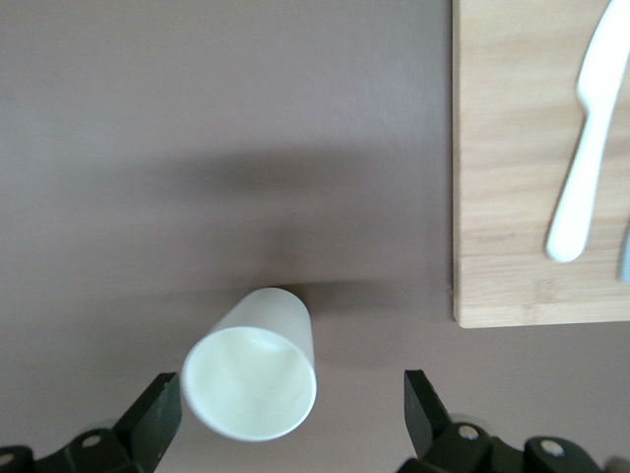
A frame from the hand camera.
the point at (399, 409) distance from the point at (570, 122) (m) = 0.238
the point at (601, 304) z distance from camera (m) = 0.259
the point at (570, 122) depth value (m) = 0.232
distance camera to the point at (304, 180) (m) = 0.263
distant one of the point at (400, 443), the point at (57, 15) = point at (400, 443)
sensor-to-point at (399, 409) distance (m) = 0.305
